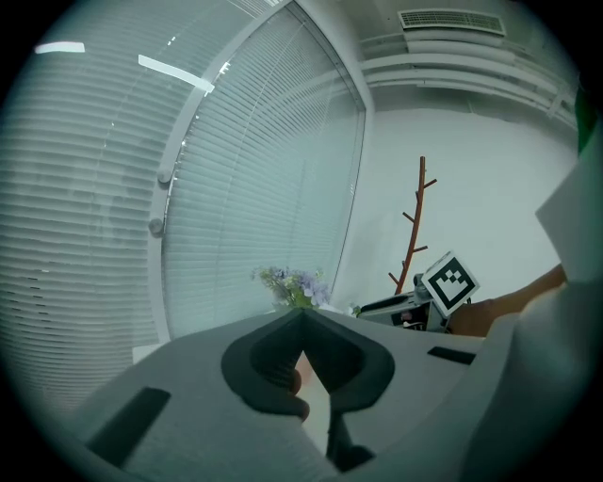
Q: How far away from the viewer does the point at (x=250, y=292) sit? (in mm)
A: 493 mm
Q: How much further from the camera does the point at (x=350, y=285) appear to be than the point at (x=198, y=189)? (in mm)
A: 860 mm
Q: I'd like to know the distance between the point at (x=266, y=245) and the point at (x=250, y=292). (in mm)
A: 186 mm
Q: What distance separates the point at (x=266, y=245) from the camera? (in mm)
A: 512 mm
